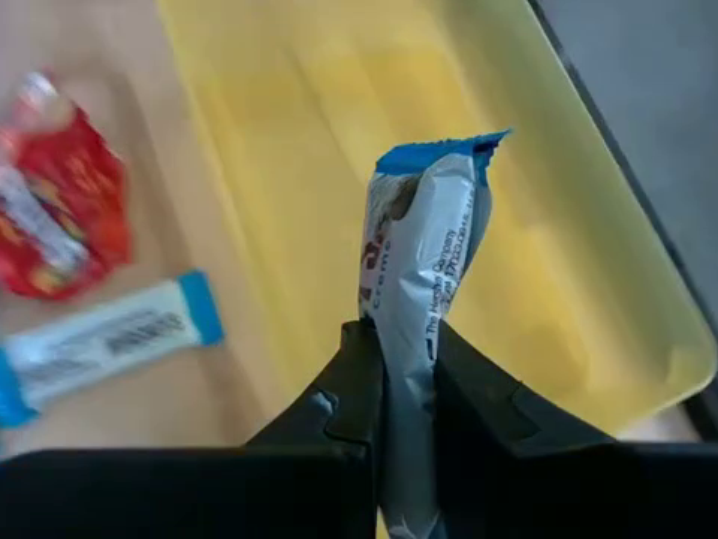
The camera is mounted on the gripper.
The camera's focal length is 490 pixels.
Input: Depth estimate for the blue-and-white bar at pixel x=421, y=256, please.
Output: 8.5 centimeters.
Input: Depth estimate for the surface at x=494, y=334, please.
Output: 26.1 centimeters.
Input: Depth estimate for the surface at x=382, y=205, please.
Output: 9.7 centimeters.
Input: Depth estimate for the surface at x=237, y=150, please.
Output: 25.8 centimeters.
